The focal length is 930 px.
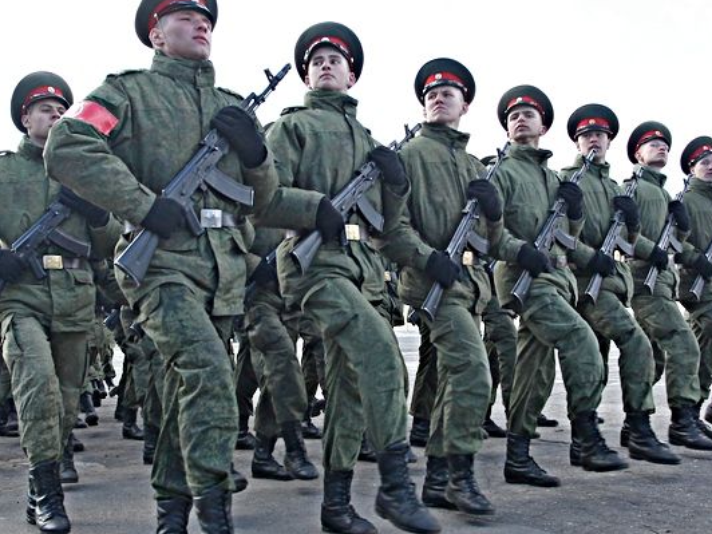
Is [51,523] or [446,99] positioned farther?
[446,99]

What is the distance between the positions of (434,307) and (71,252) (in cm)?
184

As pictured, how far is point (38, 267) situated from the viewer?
4.47 meters

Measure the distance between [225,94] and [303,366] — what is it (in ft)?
13.5

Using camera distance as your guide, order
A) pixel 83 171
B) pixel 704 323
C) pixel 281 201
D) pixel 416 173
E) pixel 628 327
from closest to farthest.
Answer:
pixel 83 171 → pixel 281 201 → pixel 416 173 → pixel 628 327 → pixel 704 323

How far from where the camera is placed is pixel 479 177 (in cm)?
524

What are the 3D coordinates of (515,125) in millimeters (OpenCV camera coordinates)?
(1025, -920, 6154)

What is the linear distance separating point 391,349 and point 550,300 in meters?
1.77

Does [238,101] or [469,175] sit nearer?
[238,101]

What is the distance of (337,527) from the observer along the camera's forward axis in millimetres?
3921

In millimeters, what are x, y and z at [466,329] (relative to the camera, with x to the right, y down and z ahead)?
(536, 309, 4632)

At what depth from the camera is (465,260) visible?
5087 mm

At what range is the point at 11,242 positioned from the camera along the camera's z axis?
485 centimetres

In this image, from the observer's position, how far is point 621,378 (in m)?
6.13

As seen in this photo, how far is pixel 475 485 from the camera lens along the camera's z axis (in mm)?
4495

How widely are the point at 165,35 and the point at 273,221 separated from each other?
918 millimetres

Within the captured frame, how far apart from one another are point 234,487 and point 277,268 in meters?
1.24

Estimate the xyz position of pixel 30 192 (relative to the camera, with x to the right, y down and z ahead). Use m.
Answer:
(-1.77, -0.41, 4.89)

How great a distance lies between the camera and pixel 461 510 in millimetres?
4416

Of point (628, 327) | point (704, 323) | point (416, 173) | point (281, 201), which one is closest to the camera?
point (281, 201)

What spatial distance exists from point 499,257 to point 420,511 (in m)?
1.93

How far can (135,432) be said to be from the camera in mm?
8278

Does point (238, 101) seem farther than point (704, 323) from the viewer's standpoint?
No
